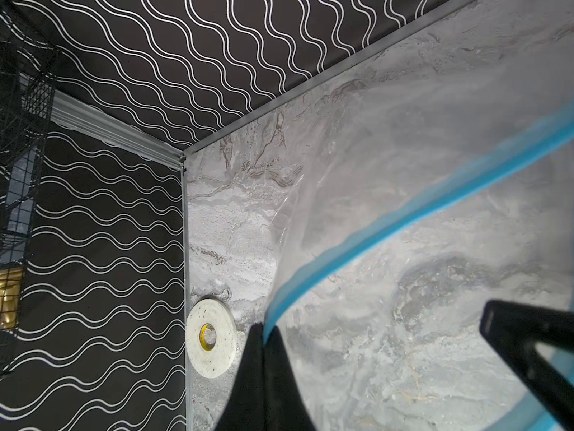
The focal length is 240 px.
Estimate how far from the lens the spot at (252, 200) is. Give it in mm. 453 mm
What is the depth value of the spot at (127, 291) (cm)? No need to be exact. 44 cm
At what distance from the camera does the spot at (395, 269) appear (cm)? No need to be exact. 33 cm
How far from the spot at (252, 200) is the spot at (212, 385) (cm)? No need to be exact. 31 cm
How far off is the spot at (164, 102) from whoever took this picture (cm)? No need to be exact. 46 cm
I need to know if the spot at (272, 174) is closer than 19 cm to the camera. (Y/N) N
